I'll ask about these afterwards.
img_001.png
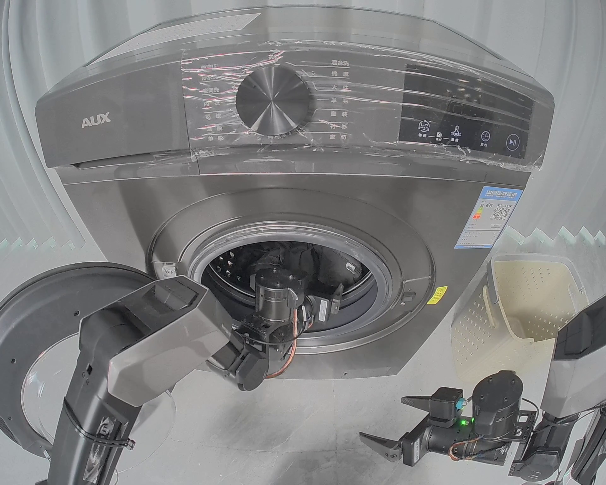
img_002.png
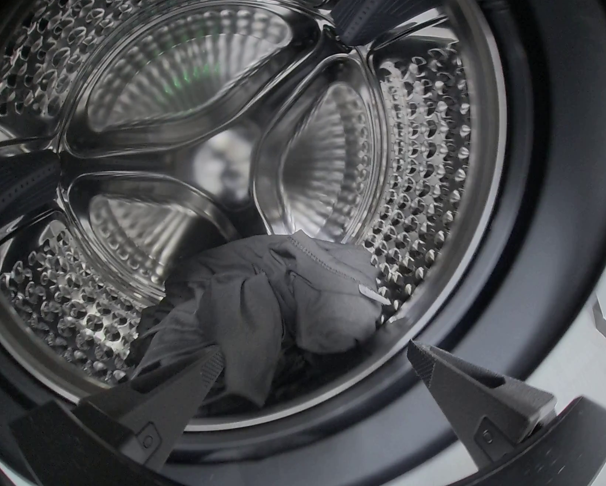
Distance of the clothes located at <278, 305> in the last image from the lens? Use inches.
5.8 inches.
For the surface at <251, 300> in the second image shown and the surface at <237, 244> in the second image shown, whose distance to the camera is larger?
The surface at <237, 244> in the second image shown.
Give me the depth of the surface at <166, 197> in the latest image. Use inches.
8.5 inches.
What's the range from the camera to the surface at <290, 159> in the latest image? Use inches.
10.0 inches.
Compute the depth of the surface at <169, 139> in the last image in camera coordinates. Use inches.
7.2 inches.
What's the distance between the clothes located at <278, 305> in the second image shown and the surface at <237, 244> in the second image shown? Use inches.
3.3 inches.
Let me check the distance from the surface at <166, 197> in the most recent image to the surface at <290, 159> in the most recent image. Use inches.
6.8 inches.
